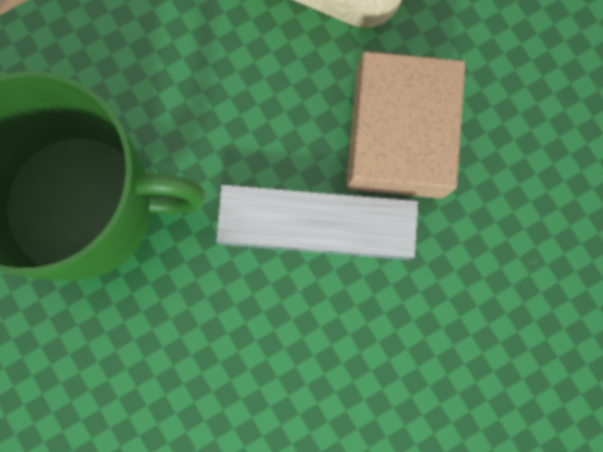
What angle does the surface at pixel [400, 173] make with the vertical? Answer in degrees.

88

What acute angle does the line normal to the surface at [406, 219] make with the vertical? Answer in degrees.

0

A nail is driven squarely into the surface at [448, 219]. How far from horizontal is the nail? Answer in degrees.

90

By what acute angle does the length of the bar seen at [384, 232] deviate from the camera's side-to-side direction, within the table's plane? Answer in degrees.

4

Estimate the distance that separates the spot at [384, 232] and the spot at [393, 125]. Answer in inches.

2.4

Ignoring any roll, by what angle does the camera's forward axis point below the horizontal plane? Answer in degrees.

80

